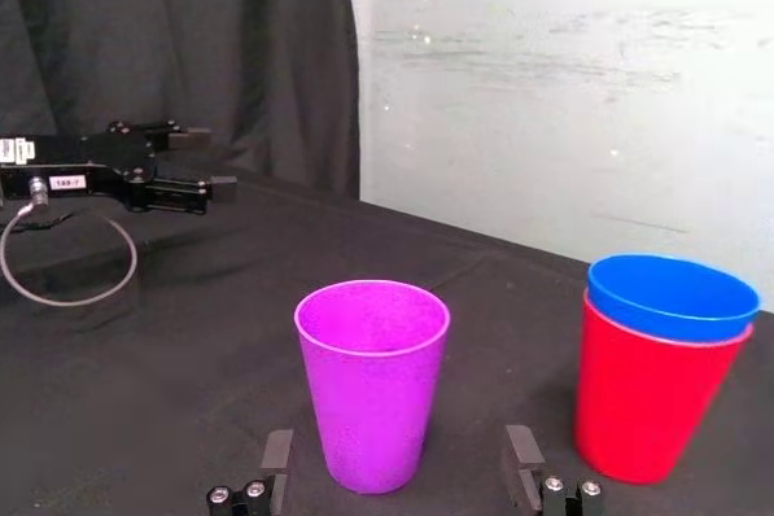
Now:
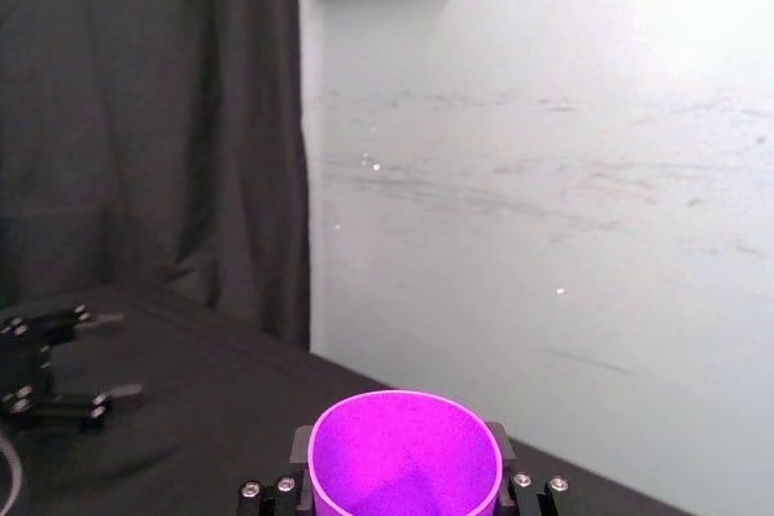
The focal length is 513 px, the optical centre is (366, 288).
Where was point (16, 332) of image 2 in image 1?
[122, 131]
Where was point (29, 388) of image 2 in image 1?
[141, 169]
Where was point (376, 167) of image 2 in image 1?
[427, 40]
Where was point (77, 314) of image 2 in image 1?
[170, 125]
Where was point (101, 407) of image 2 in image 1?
[204, 189]
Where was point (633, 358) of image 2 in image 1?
[685, 215]
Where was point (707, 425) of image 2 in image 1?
[756, 277]
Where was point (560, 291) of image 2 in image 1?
[614, 152]
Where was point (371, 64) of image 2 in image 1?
out of view
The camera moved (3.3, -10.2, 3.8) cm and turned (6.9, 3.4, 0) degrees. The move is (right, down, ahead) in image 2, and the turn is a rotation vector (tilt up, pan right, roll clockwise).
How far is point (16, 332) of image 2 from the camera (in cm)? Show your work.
Match in image 1: (122, 131)
Lens distortion: small
With the camera's turn undone = (122, 131) rotated by (-6.9, -3.4, 0) degrees = (91, 193)
Parallax in y = 193 − 332 = -139 px
Pixels from centre = 193 − 288 = -95 px
Depth = (focal length × move down − pixels from centre × move ahead) ÷ parallax = (513 × (-10.2) − (-95) × 3.8) ÷ (-139) = (-5232.6 − (-361)) ÷ (-139) = -4871.6 ÷ (-139) = 35.0 cm
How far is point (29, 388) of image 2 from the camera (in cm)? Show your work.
Match in image 1: (141, 169)
Lens distortion: small
With the camera's turn undone = (141, 169) rotated by (-6.9, -3.4, 0) degrees = (109, 230)
Parallax in y = 230 − 388 = -158 px
Pixels from centre = 230 − 288 = -58 px
Depth = (focal length × move down − pixels from centre × move ahead) ÷ parallax = (513 × (-10.2) − (-58) × 3.8) ÷ (-158) = (-5232.6 − (-220.4)) ÷ (-158) = -5012.2 ÷ (-158) = 31.7 cm
